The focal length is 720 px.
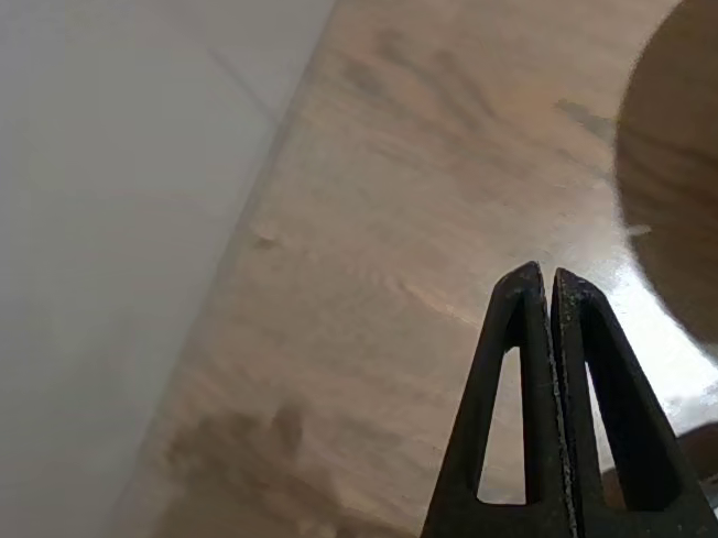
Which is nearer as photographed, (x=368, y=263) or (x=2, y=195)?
(x=2, y=195)

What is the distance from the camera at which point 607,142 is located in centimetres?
83.6

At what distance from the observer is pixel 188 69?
0.688 meters

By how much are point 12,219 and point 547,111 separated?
569 mm

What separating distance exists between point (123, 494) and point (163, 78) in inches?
17.98

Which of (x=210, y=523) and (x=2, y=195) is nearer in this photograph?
(x=2, y=195)

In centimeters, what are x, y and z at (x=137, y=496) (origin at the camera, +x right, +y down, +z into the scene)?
(-24.2, 25.4, 83.5)

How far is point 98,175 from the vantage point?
0.629 meters

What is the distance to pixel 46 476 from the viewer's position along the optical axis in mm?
707

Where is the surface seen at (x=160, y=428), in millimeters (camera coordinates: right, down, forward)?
(-217, 179, 841)

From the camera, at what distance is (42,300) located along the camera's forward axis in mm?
624

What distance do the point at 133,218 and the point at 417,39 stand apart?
42.7 centimetres

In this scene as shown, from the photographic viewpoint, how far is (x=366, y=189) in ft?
2.792

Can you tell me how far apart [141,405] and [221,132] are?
0.300 m

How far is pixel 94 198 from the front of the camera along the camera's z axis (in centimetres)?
63.7

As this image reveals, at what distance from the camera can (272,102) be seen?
2.824 ft

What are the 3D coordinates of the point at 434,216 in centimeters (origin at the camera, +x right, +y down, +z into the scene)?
(8.9, -6.2, 82.9)

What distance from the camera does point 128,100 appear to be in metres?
0.631

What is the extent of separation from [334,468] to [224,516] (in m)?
0.133

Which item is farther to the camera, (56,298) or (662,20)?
(662,20)

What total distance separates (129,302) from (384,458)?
0.305m
